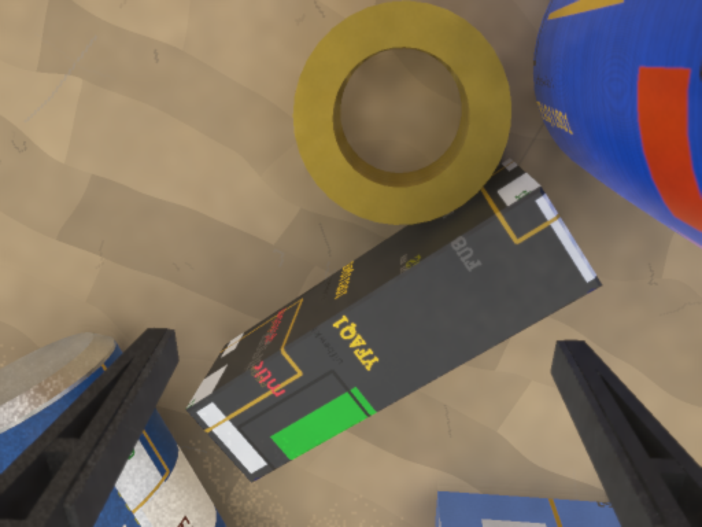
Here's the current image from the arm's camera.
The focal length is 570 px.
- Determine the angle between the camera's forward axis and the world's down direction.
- About 20°
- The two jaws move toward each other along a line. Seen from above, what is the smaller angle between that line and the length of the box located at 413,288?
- About 37°
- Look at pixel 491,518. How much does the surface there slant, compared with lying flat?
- About 90°
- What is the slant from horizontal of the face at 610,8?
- About 90°
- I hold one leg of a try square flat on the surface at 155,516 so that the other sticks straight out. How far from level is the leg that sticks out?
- About 26°
